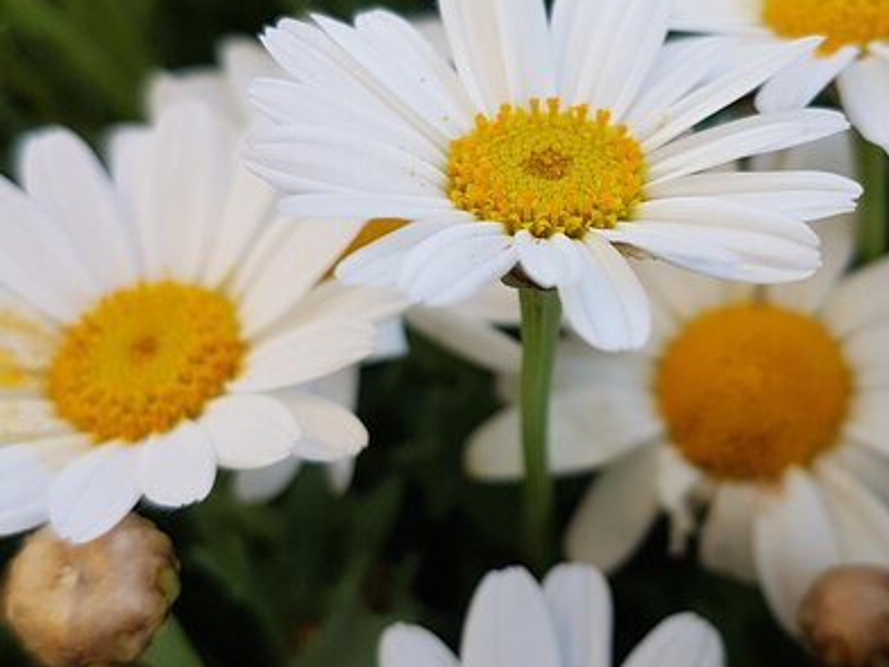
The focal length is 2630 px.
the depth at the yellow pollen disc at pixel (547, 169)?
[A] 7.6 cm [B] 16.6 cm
B
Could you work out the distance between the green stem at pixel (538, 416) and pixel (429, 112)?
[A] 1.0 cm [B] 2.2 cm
B
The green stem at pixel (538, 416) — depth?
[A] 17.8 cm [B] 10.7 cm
A
